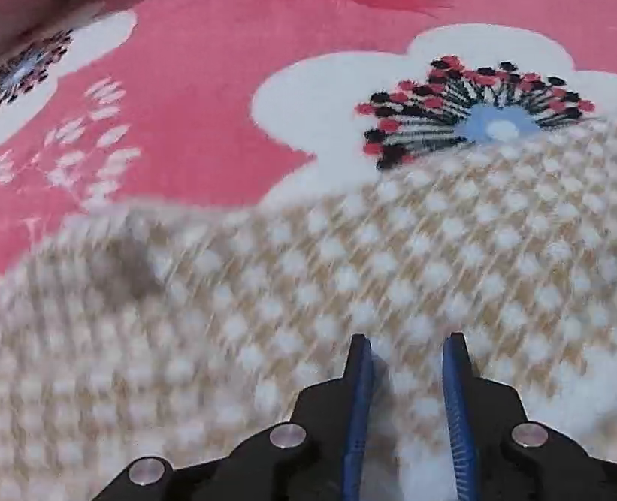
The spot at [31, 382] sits 13 centimetres from the camera.
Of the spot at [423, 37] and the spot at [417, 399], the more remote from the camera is the spot at [423, 37].
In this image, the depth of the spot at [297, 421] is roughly 9 centimetres.
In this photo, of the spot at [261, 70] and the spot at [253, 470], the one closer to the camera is the spot at [253, 470].
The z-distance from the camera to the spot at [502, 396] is 9 centimetres.
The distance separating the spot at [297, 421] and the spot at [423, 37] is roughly 26 centimetres.
